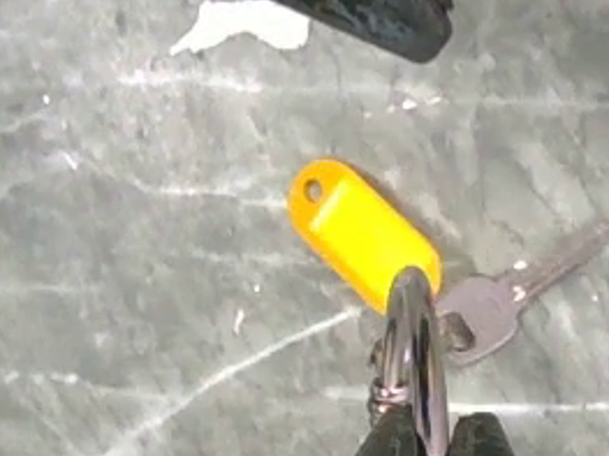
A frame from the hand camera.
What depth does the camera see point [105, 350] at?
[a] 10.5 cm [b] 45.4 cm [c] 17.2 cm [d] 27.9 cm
[d] 27.9 cm
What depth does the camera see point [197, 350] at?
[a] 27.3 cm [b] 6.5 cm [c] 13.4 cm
[a] 27.3 cm
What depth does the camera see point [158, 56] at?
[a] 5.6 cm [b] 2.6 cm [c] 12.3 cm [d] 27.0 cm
[d] 27.0 cm
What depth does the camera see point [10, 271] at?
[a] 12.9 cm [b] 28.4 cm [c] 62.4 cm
[b] 28.4 cm
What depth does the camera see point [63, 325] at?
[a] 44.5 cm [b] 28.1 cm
[b] 28.1 cm
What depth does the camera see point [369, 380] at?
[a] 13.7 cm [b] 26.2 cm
[b] 26.2 cm
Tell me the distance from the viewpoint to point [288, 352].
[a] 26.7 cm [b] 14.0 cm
[a] 26.7 cm
